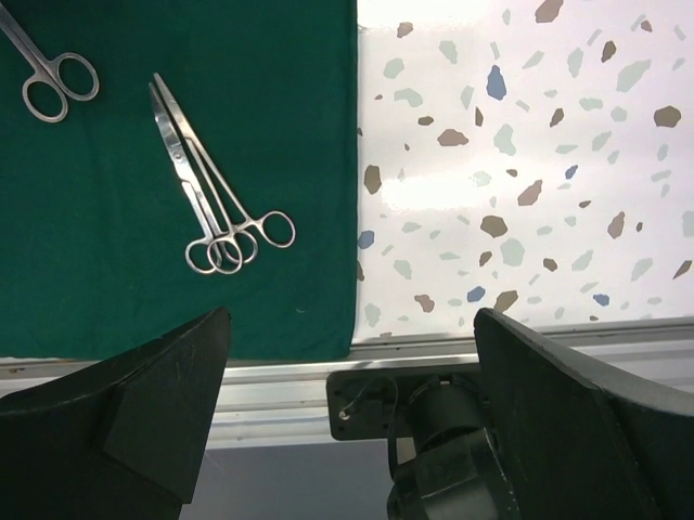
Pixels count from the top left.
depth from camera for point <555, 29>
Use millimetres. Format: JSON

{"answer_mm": 268}

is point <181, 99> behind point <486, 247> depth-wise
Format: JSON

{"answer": false}

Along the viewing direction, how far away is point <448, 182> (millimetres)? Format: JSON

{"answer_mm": 305}

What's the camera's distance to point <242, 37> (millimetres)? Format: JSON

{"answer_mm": 265}

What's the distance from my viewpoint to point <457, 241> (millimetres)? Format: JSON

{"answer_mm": 322}

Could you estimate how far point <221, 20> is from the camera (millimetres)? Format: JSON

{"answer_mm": 261}

